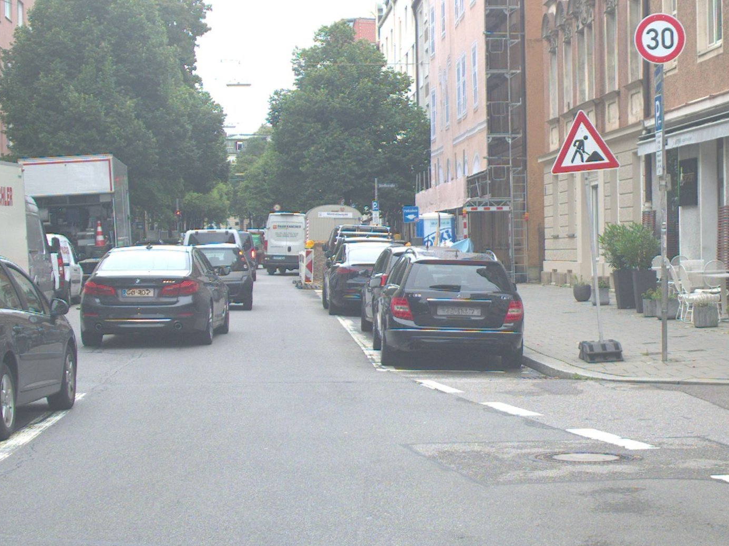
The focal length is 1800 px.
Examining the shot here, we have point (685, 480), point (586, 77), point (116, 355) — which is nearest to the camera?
point (685, 480)

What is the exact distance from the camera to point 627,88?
142ft

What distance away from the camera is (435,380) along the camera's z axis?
19.8m

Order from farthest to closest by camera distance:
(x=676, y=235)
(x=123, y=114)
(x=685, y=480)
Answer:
(x=123, y=114), (x=676, y=235), (x=685, y=480)

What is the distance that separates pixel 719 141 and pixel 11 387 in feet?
74.7

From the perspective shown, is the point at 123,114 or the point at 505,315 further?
the point at 123,114

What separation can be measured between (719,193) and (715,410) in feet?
61.4

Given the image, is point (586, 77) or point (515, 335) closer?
point (515, 335)

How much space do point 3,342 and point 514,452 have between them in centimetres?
397

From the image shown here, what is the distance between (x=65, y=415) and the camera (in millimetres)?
16028

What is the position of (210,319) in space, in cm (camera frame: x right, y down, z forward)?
(-212, 64, 2490)

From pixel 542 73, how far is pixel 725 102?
24.4m

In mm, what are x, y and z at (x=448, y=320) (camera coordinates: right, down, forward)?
(1004, 564, 21583)

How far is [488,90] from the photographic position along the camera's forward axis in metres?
60.6

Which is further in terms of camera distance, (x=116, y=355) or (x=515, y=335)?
(x=116, y=355)

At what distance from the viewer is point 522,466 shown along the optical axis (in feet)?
40.0

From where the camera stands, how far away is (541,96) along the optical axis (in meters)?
57.1

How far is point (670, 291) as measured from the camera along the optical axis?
102 ft

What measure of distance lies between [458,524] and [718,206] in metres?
25.4

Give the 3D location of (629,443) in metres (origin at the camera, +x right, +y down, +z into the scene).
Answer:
(1.98, 1.27, 13.41)

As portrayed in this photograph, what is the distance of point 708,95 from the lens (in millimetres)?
34766

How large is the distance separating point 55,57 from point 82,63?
43.7 inches

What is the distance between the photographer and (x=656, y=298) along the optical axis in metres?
32.3
